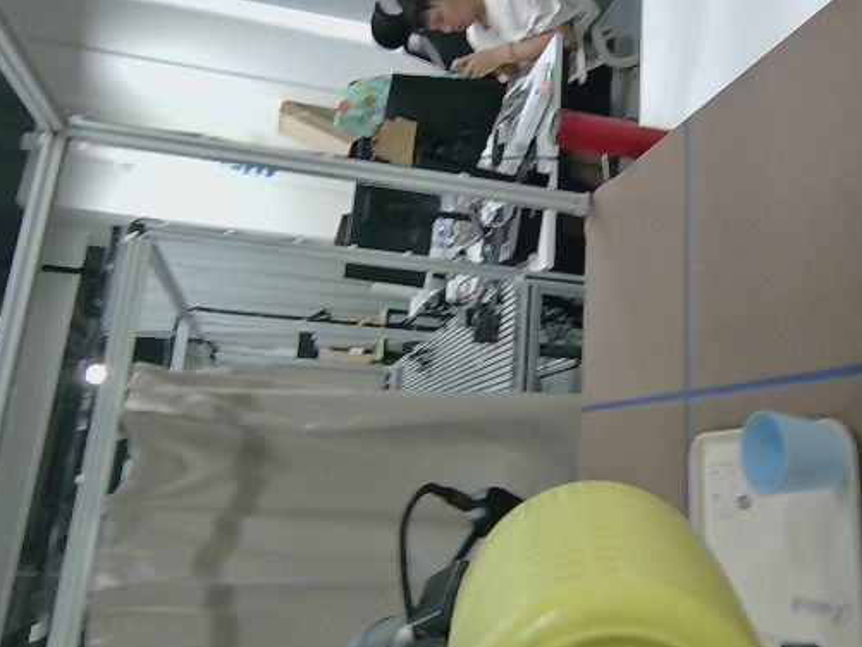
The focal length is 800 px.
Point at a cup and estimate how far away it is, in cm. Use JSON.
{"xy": [790, 453], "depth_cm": 71.0}
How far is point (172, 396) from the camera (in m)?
1.76
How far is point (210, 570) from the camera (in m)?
1.72
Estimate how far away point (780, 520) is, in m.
0.84
